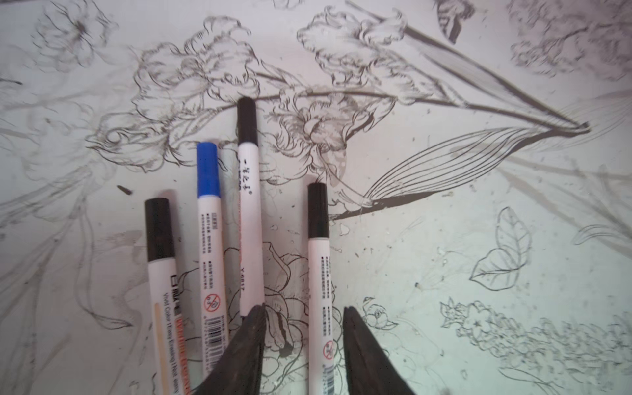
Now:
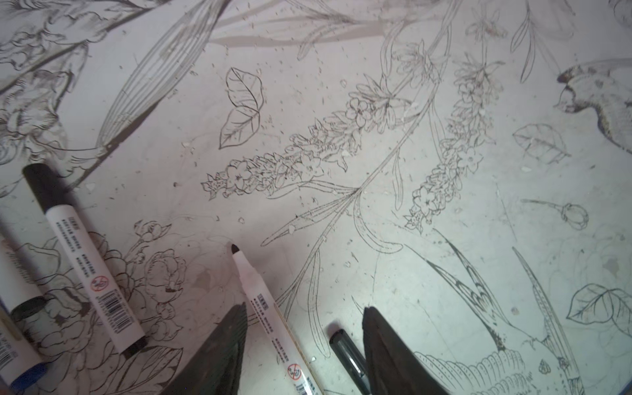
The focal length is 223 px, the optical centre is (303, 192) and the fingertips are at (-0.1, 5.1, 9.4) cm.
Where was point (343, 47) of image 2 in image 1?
[621, 261]
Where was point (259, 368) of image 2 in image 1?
out of view
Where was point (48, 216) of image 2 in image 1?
[315, 243]
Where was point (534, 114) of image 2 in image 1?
out of view
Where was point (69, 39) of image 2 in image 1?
[383, 87]
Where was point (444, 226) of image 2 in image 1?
out of view
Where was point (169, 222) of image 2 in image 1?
[396, 320]
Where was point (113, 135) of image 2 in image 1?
[382, 195]
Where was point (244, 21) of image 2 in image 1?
[534, 171]
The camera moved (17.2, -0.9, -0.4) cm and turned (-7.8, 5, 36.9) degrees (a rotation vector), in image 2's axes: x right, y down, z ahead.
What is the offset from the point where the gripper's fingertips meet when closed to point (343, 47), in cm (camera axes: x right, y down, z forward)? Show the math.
Match in image 1: (621, 261)
Lens distortion: small
Corrected for the turn = (621, 261) rotated by (7.8, -5, -36.9) degrees = (548, 46)
Disparity in x = 548 - 343 = 205 px
Pixels from centre = 548 - 303 = 245 px
Depth = (focal length × move right - pixels from centre × move ahead) / disparity = (223 × 17.2 - 245 × (-0.4)) / 205 = (3835.6 - (-98)) / 205 = 3933.6 / 205 = 19.2 cm
Right of the camera ≈ 3.5 cm
Down from the camera ≈ -11.8 cm
From the fingertips = (right, down, depth) - fingertips = (3.5, -11.8, 19.2) - (-0.1, 5.1, 9.4) = (3.6, -16.9, 9.8) cm
Between the fingers? no
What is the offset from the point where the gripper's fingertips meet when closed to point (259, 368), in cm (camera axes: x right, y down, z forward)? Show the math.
Match in image 1: out of view, so can't triangulate
Depth ≈ 14.6 cm
Right of the camera ≈ -2.9 cm
Down from the camera ≈ 10.8 cm
From the fingertips = (right, down, depth) - fingertips = (-2.9, 10.8, 14.6) - (-0.1, 5.1, 9.4) = (-2.8, 5.7, 5.2) cm
Between the fingers? no
